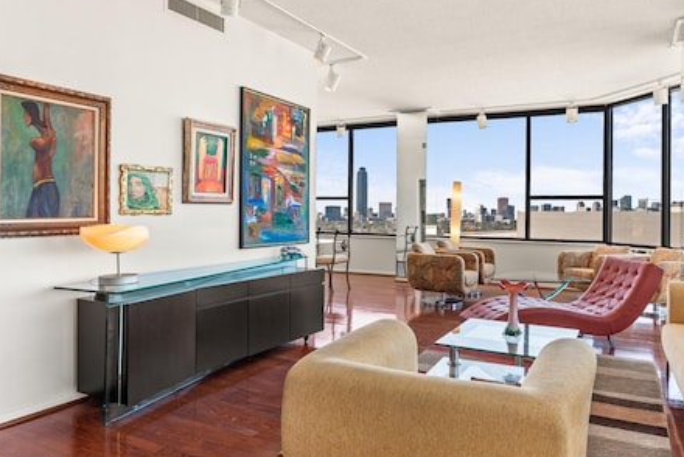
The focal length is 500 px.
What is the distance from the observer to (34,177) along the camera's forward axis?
10.2 ft

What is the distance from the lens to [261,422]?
303cm

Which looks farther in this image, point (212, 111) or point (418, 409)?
point (212, 111)

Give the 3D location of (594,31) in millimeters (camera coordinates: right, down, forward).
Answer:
(2403, -1870, 4486)

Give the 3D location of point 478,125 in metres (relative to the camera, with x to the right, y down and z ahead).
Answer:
(2.40, -1.82, 8.50)

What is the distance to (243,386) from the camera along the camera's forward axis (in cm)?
366

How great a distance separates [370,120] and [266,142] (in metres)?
5.13

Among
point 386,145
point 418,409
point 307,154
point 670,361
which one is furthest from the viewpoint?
point 386,145

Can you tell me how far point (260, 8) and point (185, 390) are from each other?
3.09 meters

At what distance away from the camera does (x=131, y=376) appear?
312 cm

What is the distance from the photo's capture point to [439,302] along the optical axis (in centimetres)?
657

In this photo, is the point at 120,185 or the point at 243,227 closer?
the point at 120,185

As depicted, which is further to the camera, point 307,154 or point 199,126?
point 307,154

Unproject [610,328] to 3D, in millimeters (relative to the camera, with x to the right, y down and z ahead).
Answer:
(2288, 852, 4093)

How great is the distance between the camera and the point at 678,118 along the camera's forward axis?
18.0 ft

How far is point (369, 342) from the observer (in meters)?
2.05

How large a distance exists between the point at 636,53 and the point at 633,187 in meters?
2.92

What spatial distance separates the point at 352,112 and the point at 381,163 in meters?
1.25

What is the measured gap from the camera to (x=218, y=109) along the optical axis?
4272mm

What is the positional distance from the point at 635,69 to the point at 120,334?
6033 millimetres

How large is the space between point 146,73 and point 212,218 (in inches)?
48.9

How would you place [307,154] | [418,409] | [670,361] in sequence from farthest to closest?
[307,154] → [670,361] → [418,409]

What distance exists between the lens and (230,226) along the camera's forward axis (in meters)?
4.48
